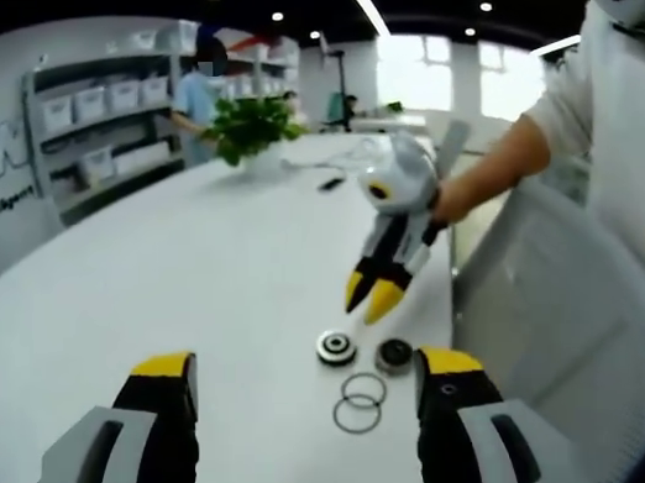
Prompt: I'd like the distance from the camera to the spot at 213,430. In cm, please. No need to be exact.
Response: about 19 cm

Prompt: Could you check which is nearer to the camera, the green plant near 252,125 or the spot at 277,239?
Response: the spot at 277,239

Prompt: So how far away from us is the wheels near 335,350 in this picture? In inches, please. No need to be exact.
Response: about 10 in

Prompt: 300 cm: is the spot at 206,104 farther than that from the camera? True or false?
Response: false

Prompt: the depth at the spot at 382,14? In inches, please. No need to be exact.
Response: about 129 in

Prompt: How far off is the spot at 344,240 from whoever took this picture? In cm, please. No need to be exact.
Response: about 49 cm

